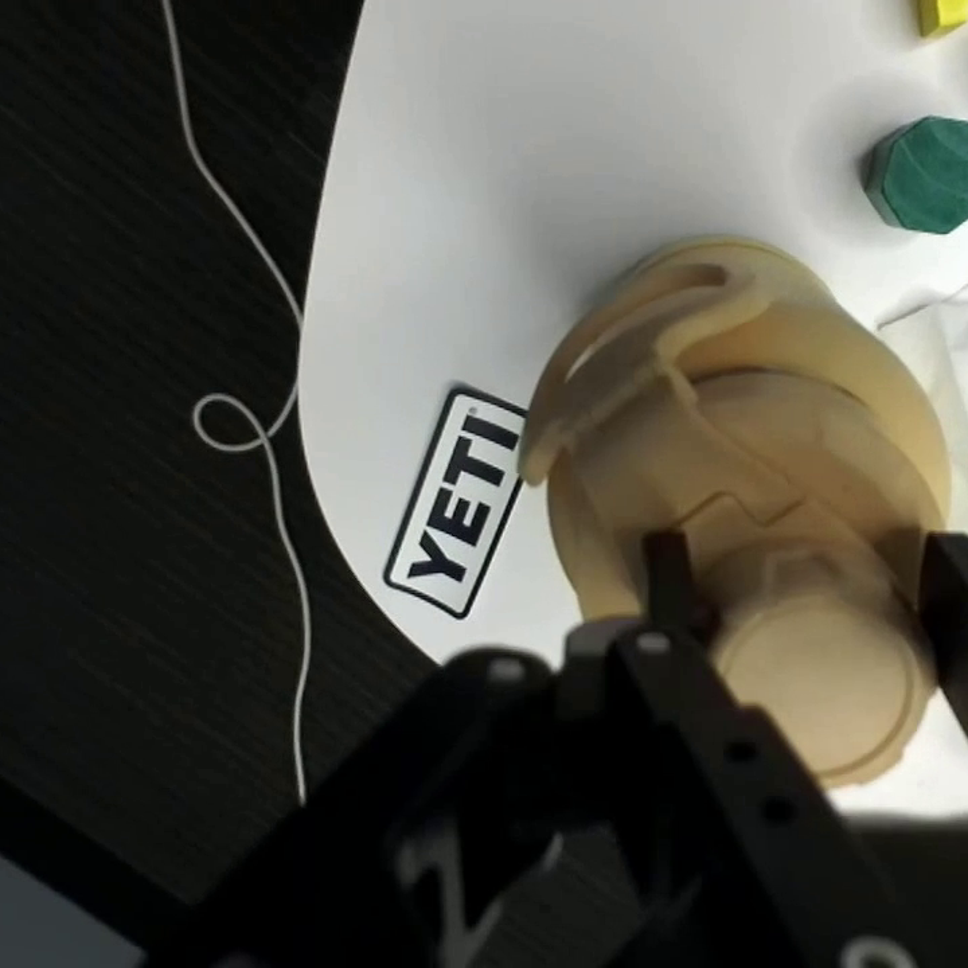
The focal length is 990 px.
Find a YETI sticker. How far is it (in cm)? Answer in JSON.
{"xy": [457, 500], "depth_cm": 44.1}
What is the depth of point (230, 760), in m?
1.503
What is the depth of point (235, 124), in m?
1.197
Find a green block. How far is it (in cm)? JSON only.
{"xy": [933, 175], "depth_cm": 34.4}
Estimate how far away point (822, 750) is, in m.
0.161
